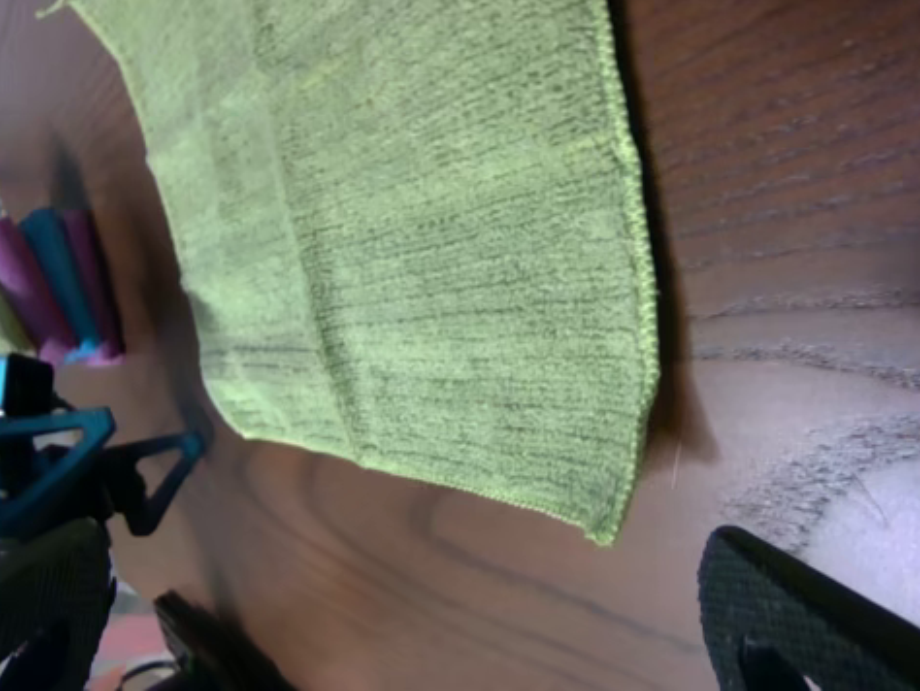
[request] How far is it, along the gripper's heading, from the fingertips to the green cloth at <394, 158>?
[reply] The green cloth at <394, 158>: 13.4cm.
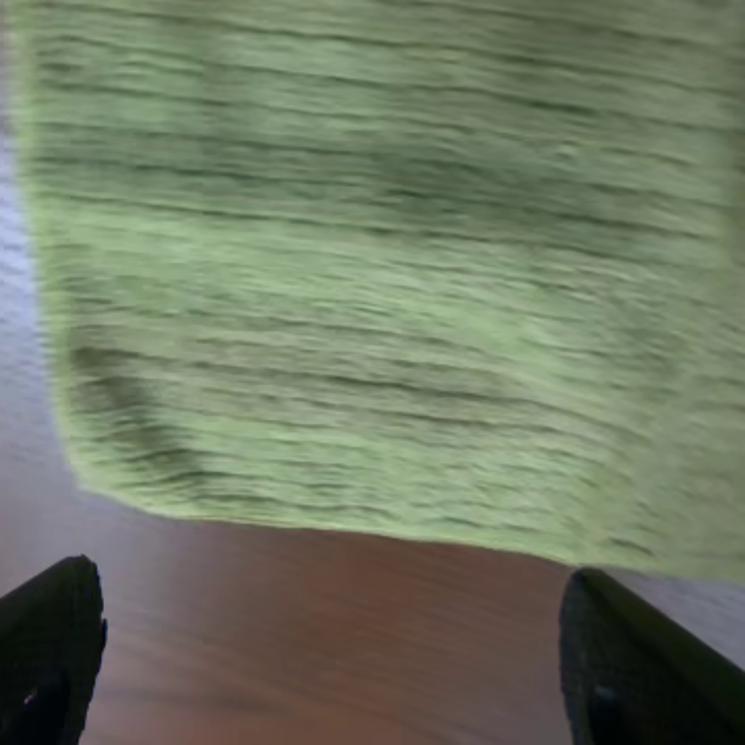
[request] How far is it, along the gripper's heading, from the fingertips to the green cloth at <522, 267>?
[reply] The green cloth at <522, 267>: 8.1cm.
